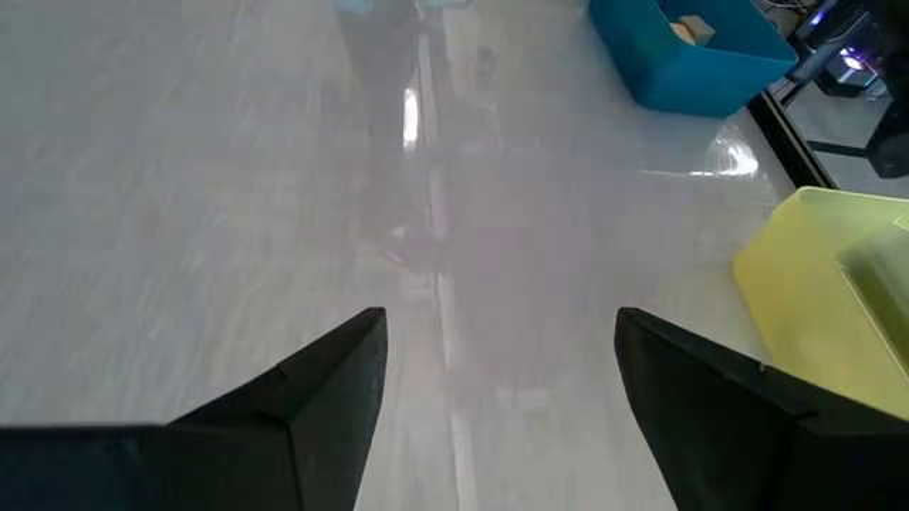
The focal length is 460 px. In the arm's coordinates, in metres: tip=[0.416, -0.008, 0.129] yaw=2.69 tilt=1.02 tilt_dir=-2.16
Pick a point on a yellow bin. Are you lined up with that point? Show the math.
Yellow bin: pixel (821, 264)
Going straight down, the gripper lands at: (410, 460)
Offset right in the picture ≈ 0.219 m
Offset up in the picture ≈ 0.101 m
Picture right, in the arm's axes = (cos(yaw), sin(yaw)) = (cos(2.69), sin(2.69)) = (-0.900, 0.436)
Picture up, in the arm's axes = (-sin(yaw), cos(yaw)) = (-0.436, -0.900)
Move = offset right · picture right + offset up · picture up = 0.219 · (-0.900, 0.436) + 0.101 · (-0.436, -0.900) = (-0.241, 0.005) m
Target = tip + move = (0.416, -0.008) + (-0.241, 0.005) = (0.175, -0.003) m
Length of the move = √((-0.241)² + 0.005²) = 0.241 m
Lined up (within 0.02 m)? 0.241 ≥ 0.02, so no
